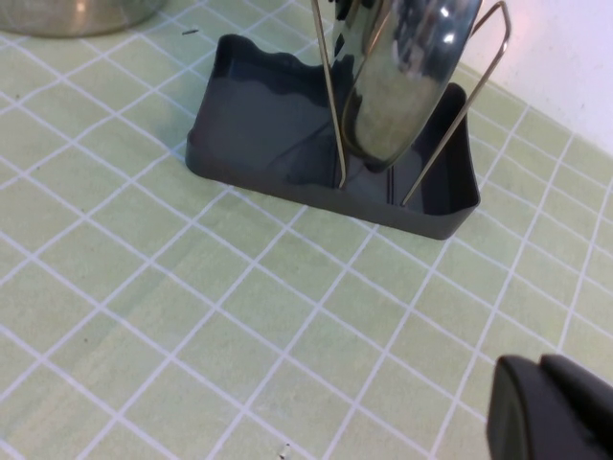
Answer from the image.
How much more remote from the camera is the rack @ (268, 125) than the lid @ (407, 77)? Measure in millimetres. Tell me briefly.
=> 156 millimeters more distance.
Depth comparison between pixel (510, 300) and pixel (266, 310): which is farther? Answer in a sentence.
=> Pixel (510, 300) lies farther out.
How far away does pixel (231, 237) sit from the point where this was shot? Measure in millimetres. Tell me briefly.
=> 368 millimeters from the camera.
